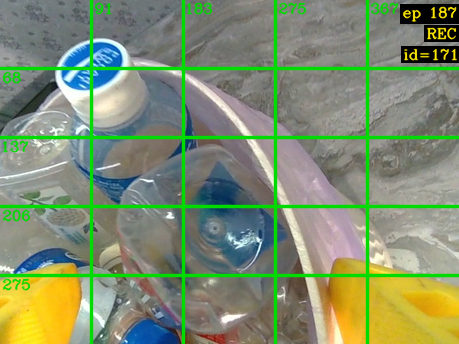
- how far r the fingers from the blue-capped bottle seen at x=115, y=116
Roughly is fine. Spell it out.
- three inches
